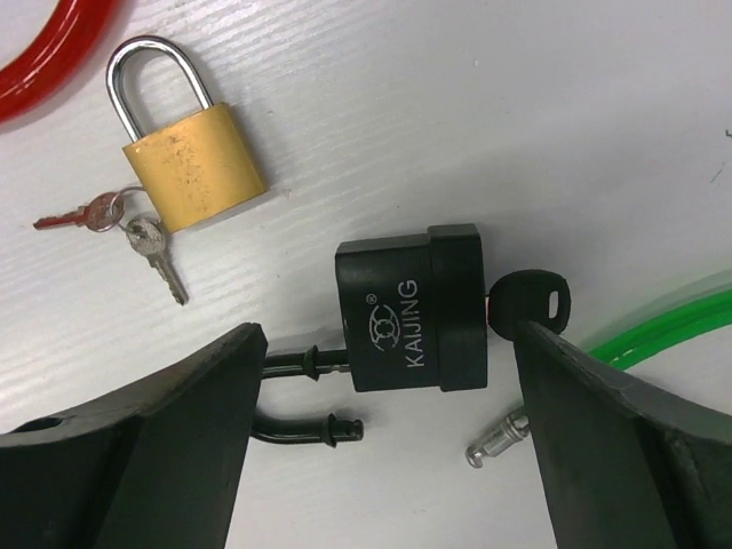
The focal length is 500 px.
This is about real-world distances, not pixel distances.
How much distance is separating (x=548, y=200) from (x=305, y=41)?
3.88 inches

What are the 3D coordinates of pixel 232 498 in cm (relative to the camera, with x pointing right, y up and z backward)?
(-3.2, -5.5, -12.2)

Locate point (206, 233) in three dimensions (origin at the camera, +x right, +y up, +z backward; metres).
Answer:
(-0.057, 0.014, -0.180)

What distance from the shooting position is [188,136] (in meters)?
0.158

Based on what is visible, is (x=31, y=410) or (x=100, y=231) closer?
(x=100, y=231)

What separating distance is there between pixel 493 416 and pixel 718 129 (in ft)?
0.447

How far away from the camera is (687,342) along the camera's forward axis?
0.191 metres

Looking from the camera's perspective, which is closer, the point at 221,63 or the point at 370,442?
the point at 221,63

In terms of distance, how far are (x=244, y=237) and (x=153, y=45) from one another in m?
0.066

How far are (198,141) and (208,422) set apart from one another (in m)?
0.092

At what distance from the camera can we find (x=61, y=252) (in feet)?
0.601

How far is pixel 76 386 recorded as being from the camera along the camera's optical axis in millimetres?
200

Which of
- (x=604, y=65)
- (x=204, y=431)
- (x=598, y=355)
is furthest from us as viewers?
(x=598, y=355)

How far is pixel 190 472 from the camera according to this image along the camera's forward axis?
0.096 meters

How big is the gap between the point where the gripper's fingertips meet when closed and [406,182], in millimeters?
56

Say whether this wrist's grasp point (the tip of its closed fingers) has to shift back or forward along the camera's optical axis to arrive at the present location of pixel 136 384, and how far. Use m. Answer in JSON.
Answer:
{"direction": "back", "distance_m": 0.050}

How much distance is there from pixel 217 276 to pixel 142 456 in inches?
4.40

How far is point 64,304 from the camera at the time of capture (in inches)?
7.47

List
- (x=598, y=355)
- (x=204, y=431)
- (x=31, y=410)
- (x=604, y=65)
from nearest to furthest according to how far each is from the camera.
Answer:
(x=204, y=431) < (x=604, y=65) < (x=598, y=355) < (x=31, y=410)

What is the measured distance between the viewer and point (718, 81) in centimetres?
16.1

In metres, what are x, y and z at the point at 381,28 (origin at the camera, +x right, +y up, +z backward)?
(0.005, 0.079, -0.158)

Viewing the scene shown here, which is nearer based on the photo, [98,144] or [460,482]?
[98,144]

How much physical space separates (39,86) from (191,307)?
8.5cm

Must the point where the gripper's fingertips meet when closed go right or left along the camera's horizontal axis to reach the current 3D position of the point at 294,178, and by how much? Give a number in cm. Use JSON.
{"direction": "left", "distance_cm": 3.2}

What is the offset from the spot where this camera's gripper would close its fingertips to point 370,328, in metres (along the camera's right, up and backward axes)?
(-0.006, -0.001, -0.013)

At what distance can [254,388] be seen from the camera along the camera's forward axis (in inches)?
5.43

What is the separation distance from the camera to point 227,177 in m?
0.162
